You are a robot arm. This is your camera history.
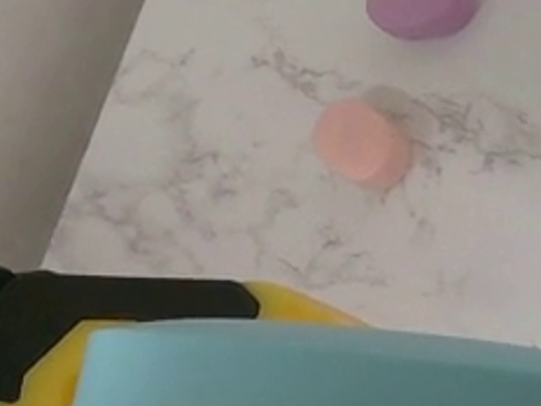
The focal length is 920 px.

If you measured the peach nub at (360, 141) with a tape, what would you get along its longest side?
I'd guess 5.8 cm.
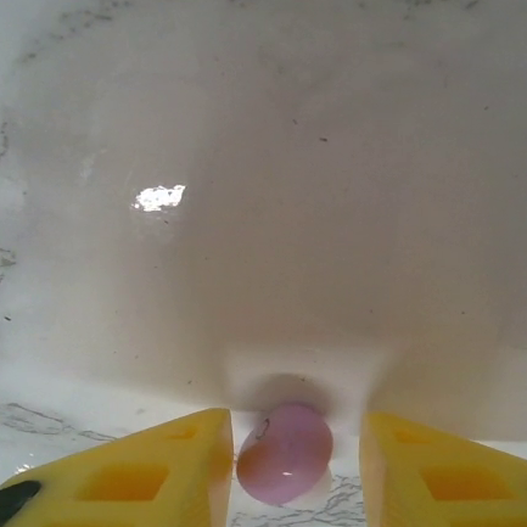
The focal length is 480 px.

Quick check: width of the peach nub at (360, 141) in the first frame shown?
I'd put it at 4.0 cm.
